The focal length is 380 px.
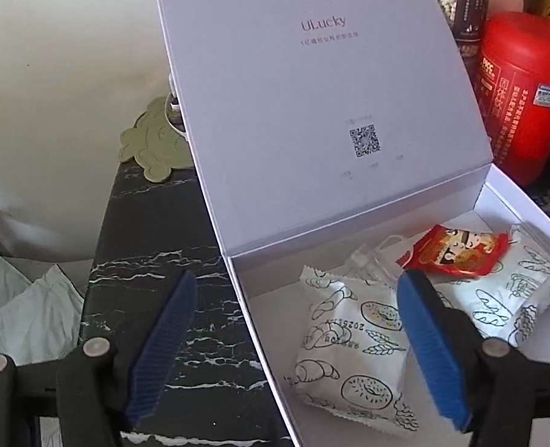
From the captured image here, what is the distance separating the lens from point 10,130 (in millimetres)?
481

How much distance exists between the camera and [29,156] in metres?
0.526

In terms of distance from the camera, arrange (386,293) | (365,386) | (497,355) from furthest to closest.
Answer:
(386,293), (365,386), (497,355)

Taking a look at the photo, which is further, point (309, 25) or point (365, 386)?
point (309, 25)

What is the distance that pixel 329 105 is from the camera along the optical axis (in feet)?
0.788

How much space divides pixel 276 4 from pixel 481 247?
23.1 centimetres

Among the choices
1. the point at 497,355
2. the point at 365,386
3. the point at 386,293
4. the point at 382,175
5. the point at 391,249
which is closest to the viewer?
the point at 497,355

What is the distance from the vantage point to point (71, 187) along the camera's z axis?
1.912 ft

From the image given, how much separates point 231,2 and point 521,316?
0.950 feet

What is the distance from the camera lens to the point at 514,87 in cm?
24.8

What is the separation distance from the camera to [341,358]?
0.201m

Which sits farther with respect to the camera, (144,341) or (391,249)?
(391,249)

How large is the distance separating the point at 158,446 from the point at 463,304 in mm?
224

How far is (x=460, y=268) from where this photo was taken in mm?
234

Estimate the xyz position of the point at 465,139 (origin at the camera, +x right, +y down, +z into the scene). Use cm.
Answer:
(14.8, -6.2, 25.8)

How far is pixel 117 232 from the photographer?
0.333 meters

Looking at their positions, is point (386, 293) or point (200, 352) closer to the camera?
point (386, 293)

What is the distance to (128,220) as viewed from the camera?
0.342 metres

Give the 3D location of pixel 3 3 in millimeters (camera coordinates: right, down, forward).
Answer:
(-368, -268, 331)

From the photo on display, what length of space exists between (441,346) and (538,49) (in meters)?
0.272

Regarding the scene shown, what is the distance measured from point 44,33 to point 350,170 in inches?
17.05

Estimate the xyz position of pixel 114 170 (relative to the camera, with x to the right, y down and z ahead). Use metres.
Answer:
(-0.261, -0.079, 0.562)

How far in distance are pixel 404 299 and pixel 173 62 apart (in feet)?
0.666
